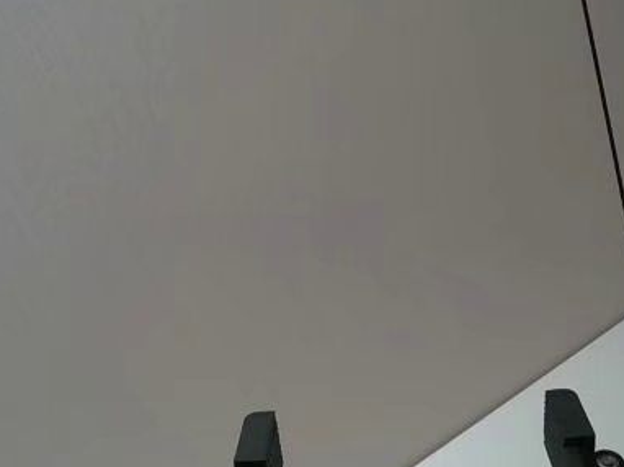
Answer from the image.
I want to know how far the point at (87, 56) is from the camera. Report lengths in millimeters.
307 mm
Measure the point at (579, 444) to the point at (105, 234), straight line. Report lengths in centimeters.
23.8 cm
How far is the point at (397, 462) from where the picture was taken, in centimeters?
41.7 cm
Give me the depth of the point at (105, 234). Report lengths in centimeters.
32.3 cm
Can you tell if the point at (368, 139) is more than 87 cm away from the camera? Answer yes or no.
No
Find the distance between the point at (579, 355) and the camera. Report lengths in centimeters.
46.4 cm
